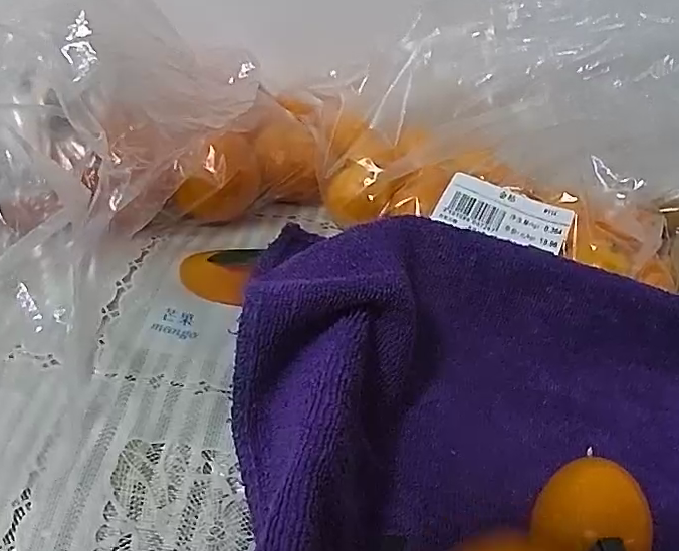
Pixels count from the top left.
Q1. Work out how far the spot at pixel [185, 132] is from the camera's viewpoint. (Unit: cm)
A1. 23.8 cm

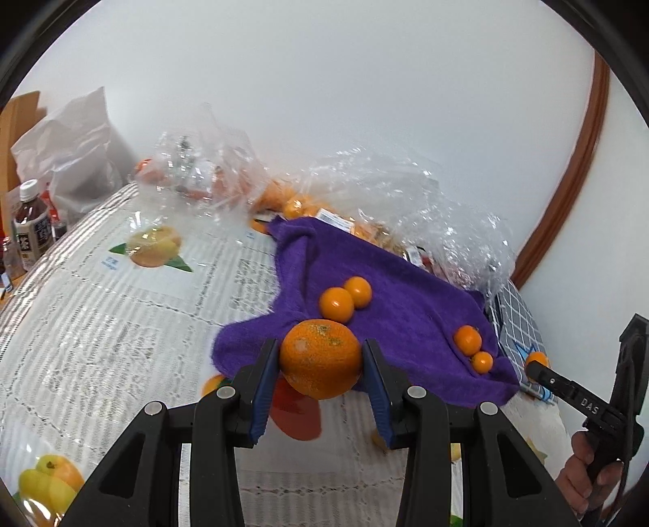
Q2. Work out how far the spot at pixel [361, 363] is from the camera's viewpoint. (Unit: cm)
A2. 10.9 cm

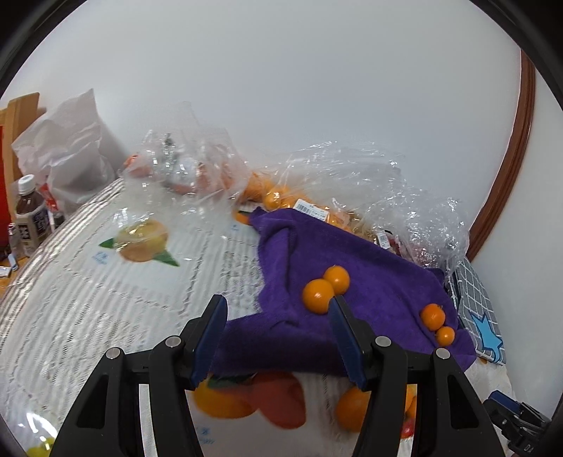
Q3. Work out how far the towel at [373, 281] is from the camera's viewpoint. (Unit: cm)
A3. 30.3 cm

